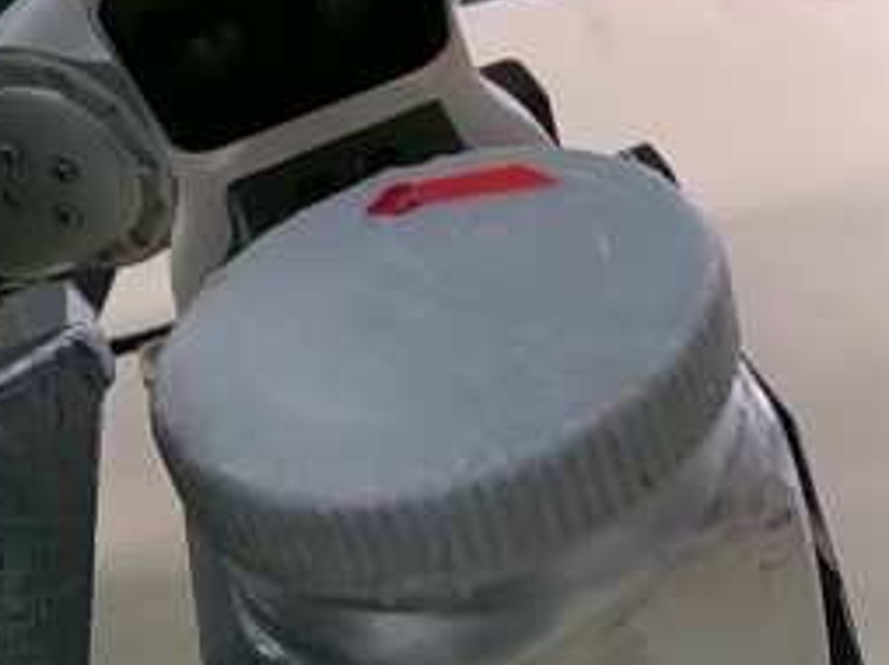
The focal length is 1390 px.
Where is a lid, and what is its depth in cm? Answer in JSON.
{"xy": [456, 365], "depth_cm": 9.2}
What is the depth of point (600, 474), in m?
0.08
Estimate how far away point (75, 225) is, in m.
0.30
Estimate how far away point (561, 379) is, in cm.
8.8
